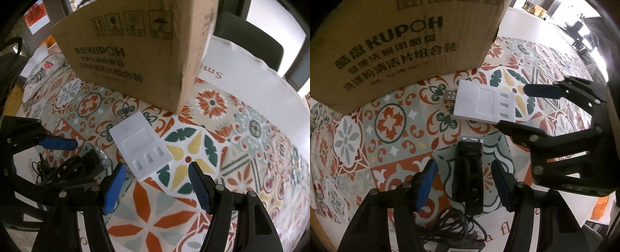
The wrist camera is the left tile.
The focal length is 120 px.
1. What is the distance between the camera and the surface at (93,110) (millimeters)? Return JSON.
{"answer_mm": 178}
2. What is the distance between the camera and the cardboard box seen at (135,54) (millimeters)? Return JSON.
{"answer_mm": 91}
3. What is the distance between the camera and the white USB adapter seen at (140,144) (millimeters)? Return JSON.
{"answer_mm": 136}
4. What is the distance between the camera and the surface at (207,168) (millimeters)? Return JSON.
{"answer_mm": 138}
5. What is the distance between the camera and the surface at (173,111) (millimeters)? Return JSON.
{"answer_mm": 158}
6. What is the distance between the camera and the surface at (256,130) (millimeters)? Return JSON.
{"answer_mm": 152}
